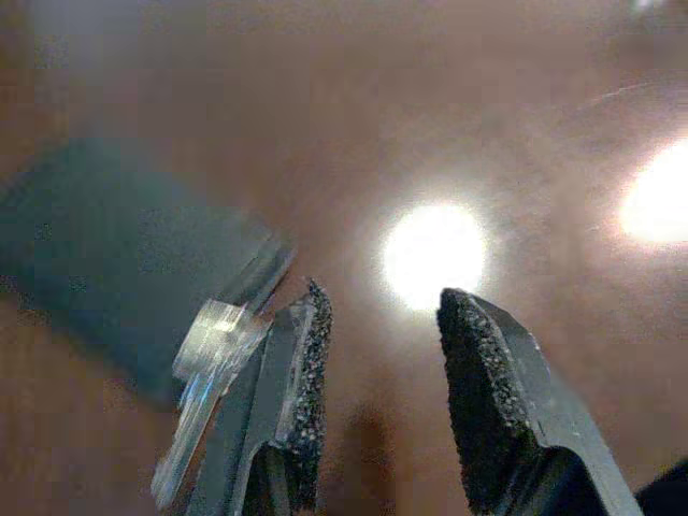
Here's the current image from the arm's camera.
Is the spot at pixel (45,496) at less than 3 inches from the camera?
no
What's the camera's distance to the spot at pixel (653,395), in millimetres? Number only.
127
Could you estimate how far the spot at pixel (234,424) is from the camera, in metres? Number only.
0.07
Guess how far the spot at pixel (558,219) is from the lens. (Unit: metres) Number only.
0.16
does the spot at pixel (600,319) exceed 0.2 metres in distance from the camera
no
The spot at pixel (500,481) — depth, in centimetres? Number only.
7
